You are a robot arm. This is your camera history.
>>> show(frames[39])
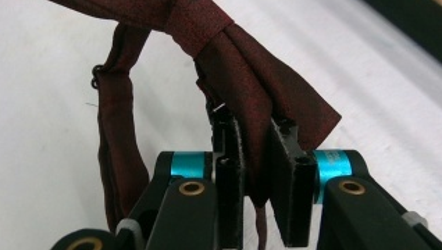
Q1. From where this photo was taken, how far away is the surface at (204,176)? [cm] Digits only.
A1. 8.2

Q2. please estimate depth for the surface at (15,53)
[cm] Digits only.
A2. 19.4

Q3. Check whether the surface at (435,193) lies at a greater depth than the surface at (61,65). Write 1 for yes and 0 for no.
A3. 0

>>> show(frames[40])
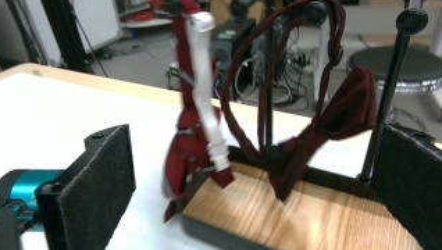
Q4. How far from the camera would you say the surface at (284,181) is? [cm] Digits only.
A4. 25.1

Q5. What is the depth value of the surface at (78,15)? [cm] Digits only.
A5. 212.0

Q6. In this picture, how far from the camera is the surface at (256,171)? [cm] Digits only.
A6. 31.1

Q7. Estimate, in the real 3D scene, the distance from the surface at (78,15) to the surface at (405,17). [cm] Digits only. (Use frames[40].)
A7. 237.0

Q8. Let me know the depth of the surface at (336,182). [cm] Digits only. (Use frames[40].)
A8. 27.8

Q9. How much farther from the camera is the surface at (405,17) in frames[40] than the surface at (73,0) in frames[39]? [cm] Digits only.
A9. 5.0

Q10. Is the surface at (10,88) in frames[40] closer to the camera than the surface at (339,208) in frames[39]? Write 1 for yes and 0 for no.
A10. 0

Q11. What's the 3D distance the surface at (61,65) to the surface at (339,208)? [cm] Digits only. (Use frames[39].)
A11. 18.6

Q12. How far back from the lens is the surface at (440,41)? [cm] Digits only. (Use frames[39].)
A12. 17.9

